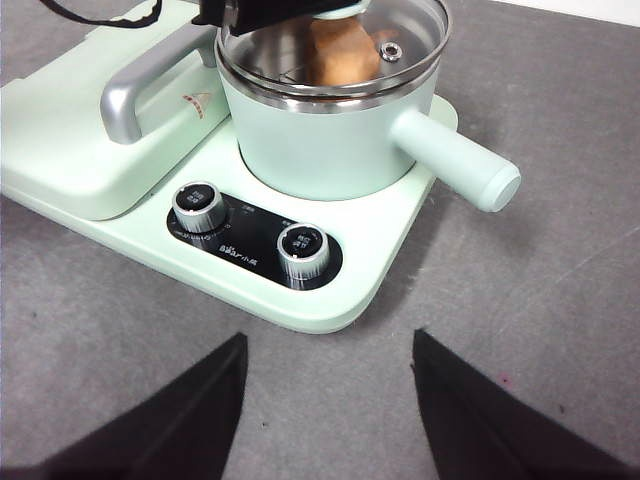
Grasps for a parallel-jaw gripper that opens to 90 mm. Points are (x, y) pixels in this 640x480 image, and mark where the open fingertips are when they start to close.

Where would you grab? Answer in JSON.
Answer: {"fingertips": [[264, 259], [344, 251]]}

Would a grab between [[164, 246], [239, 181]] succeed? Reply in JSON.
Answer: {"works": false, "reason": "blocked"}

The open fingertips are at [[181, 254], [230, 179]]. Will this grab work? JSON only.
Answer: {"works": false, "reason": "blocked"}

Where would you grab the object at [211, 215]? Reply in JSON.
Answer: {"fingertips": [[188, 179], [221, 249]]}

